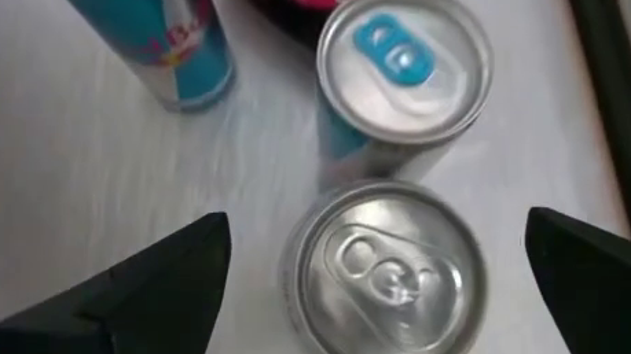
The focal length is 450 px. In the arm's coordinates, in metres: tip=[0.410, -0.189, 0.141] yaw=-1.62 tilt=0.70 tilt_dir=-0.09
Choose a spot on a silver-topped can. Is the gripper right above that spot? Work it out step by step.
Silver-topped can: pixel (385, 276)
Spot straight below the gripper: (366, 251)
Gap right in the picture ≈ 0.005 m
Gap up in the picture ≈ -0.008 m
Picture right, in the arm's axes = (cos(yaw), sin(yaw)) = (cos(-1.62), sin(-1.62)) = (-0.049, -0.999)
Picture up, in the arm's axes = (-sin(yaw), cos(yaw)) = (0.999, -0.049)
Move = gap right * picture right + gap up * picture up = 0.005 * (-0.049, -0.999) + (-0.008) * (0.999, -0.049) = (-0.008, -0.005) m
Goal = tip + move = (0.410, -0.189) + (-0.008, -0.005) = (0.402, -0.194) m
Distance to move = sqrt((-0.008)^2 + (-0.005)^2) = 0.009 m
Lined up (within 0.02 m)? 0.009 < 0.02, so yes
